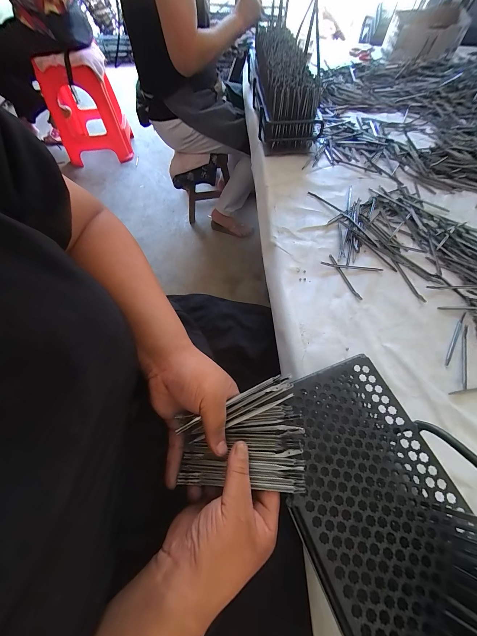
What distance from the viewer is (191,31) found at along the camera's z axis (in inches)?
25.94

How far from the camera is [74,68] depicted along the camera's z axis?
112.8 centimetres

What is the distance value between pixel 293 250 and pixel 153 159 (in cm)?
139.3

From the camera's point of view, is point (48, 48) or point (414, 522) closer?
point (414, 522)

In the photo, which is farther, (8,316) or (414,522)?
(414,522)

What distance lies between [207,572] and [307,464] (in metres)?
0.114

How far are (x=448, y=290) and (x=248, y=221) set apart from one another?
0.894 metres

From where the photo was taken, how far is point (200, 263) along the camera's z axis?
45.77 inches

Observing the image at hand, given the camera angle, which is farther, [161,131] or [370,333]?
[161,131]

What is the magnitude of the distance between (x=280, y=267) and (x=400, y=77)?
0.988 meters

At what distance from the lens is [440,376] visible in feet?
1.227

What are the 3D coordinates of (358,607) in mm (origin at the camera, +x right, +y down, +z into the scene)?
(94, 226, 190)

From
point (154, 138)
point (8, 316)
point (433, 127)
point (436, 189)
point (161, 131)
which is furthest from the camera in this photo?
point (154, 138)

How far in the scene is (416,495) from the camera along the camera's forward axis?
0.226 meters

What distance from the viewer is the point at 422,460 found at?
0.786 feet

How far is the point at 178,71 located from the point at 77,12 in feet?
2.852

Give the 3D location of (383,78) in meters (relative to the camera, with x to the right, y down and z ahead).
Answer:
(0.523, -0.865, 0.880)

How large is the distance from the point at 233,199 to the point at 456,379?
43.40 inches

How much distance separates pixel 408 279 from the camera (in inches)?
18.39

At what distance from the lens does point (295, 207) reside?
580 millimetres

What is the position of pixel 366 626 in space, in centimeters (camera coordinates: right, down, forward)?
(9.7, 23.5, 18.6)

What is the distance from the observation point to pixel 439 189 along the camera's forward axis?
2.052 feet

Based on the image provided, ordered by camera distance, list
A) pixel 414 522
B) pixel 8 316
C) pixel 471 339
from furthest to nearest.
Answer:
pixel 471 339
pixel 414 522
pixel 8 316
